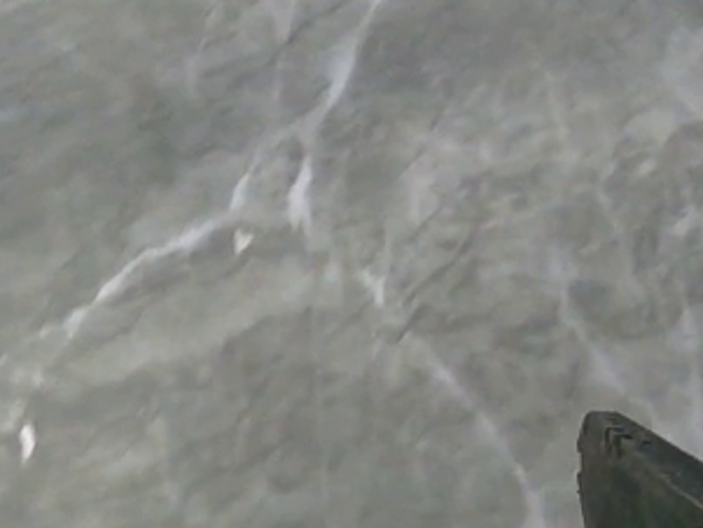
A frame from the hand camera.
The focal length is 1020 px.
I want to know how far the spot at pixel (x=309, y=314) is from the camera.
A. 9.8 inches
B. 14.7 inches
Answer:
A
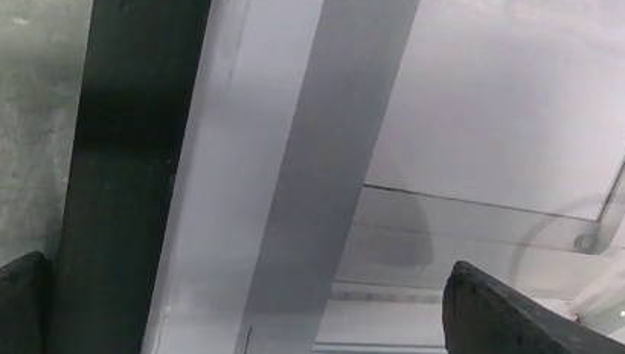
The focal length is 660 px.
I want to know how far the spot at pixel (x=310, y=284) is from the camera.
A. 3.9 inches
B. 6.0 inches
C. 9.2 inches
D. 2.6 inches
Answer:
B
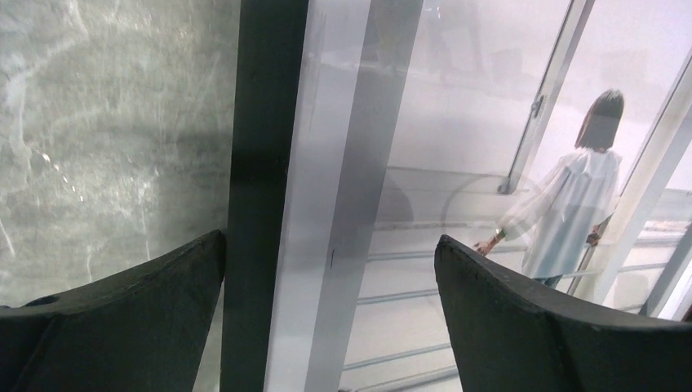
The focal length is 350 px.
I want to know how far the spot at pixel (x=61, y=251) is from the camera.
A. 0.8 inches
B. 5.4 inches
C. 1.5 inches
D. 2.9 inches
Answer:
B
